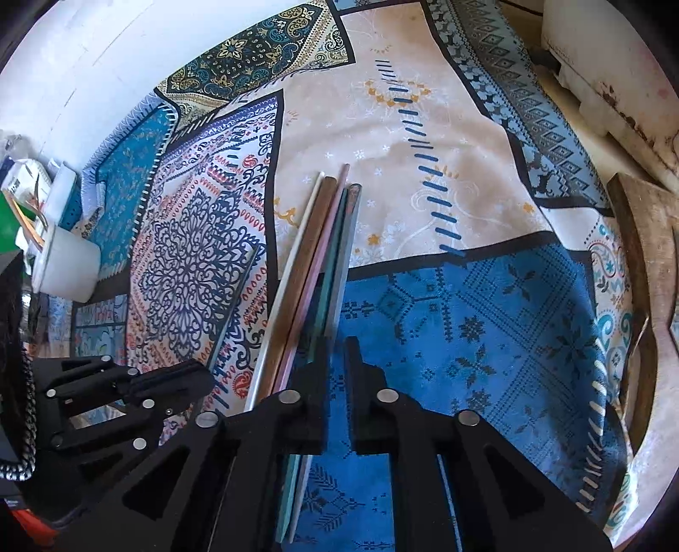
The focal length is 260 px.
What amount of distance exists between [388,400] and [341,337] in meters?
0.06

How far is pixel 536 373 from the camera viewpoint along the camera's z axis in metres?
0.10

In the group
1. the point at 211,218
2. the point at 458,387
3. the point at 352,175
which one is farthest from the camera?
the point at 211,218

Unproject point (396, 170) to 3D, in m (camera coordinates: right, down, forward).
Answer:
(0.040, -0.068, 0.148)

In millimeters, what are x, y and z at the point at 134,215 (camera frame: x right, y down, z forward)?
(-230, -77, 235)

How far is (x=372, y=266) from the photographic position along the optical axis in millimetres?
139

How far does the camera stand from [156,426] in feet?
0.31

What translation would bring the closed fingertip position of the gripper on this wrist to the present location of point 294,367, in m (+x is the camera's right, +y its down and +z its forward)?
(-0.021, 0.010, 0.007)

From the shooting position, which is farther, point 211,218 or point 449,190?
point 211,218

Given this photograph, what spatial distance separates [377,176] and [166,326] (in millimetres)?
189

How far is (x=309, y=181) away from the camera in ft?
0.53

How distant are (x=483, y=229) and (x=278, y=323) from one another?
4.90 inches

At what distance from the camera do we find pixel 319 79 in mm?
191

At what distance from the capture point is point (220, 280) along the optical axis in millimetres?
167

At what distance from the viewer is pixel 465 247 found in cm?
12.6

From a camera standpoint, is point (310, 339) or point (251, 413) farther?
point (310, 339)

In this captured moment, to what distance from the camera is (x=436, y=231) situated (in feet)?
0.44

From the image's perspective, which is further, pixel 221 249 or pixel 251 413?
pixel 221 249

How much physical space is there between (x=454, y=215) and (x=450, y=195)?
0.044 ft

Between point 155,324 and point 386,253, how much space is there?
0.19m

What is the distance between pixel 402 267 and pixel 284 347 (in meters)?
0.08

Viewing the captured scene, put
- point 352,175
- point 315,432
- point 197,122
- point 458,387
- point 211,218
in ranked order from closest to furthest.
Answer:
point 315,432
point 458,387
point 352,175
point 211,218
point 197,122

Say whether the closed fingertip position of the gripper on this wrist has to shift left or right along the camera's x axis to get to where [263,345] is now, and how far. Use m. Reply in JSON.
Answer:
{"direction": "left", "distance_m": 0.040}

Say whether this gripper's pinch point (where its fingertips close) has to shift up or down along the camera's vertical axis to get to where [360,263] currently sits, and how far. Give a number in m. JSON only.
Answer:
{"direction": "up", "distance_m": 0.046}

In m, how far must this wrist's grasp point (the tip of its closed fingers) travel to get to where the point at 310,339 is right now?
0.01

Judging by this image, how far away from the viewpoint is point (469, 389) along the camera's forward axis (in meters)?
0.11

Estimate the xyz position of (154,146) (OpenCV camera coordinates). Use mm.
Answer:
(-250, -189, 270)
